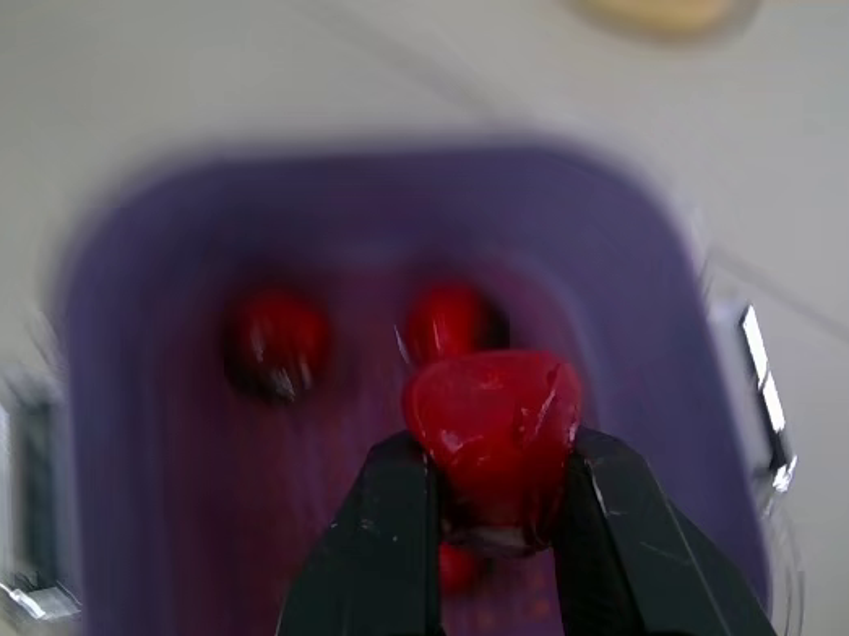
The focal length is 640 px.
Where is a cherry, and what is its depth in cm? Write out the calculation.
Pixel: (492, 411)
Endpoints: (492, 351), (492, 528)
Apparent span = 528 - 351 = 177 px
Actual span: about 2.4 cm
Depth = focal length * actual span / apparent span = 640 * 2.4 / 177 = 8.7 cm
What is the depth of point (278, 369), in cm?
17.9
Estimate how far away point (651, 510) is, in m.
0.069
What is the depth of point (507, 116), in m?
0.254
